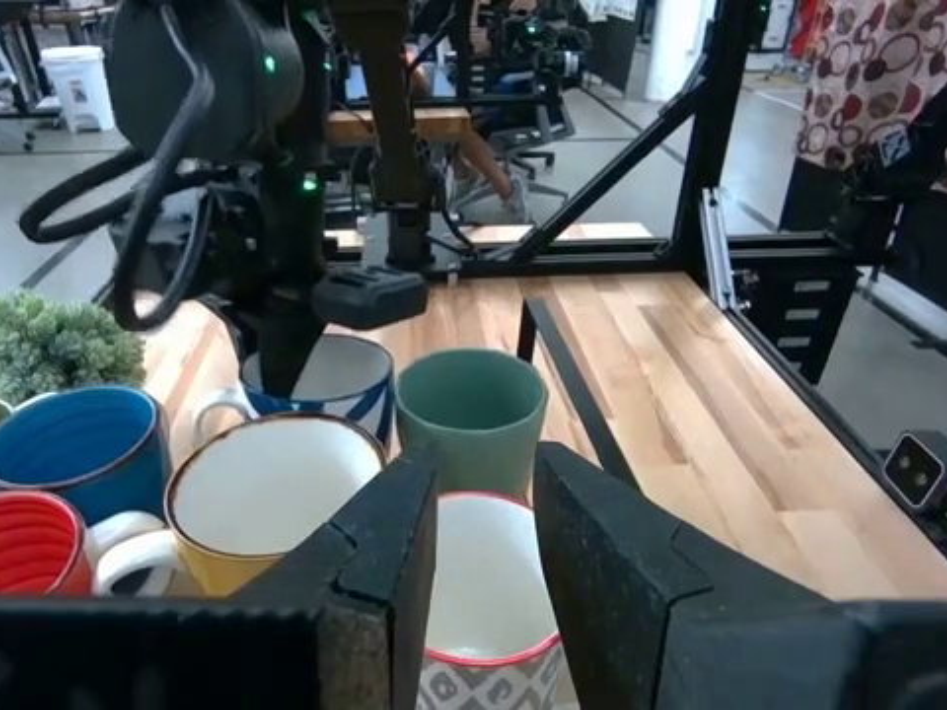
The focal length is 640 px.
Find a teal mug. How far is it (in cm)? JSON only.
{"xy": [472, 393], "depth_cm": 40.7}
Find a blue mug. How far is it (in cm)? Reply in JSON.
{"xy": [77, 446], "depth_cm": 36.9}
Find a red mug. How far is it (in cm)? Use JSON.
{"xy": [6, 543], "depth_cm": 29.6}
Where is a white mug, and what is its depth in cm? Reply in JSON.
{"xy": [279, 472], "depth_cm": 31.0}
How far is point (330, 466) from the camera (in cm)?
31.1
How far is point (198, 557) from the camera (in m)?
0.250
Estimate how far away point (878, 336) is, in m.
2.367
